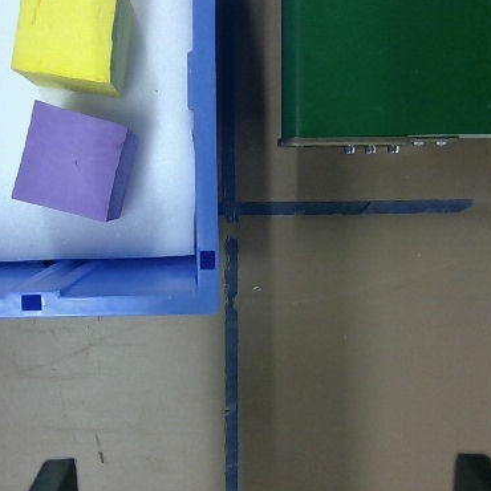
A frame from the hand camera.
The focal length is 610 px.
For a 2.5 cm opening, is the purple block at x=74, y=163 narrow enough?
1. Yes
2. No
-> 2
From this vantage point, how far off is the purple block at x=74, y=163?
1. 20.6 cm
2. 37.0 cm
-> 2
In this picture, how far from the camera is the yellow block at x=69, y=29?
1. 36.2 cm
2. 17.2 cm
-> 1
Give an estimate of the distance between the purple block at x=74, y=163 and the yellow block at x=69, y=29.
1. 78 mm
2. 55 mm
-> 1
